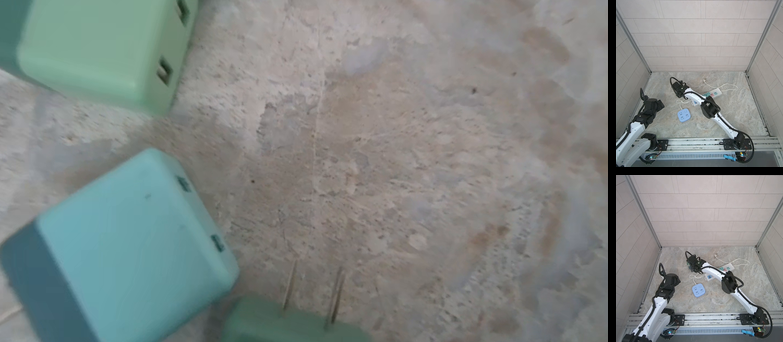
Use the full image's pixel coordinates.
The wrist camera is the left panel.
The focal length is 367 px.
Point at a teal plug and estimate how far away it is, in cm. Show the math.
Position in the image: (123, 262)
Opposite edges: (71, 195), (162, 339)
Size in the image = sqrt((162 - 71)^2 + (339 - 195)^2) = 170 px
Real size: about 3.9 cm
Depth = focal length * real size / size in the image = 367 * 3.9 / 170 = 8.4 cm
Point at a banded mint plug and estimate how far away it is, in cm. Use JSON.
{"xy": [96, 11], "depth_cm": 9.5}
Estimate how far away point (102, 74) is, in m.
0.094
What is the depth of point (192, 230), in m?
0.092
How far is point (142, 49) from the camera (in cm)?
9.7
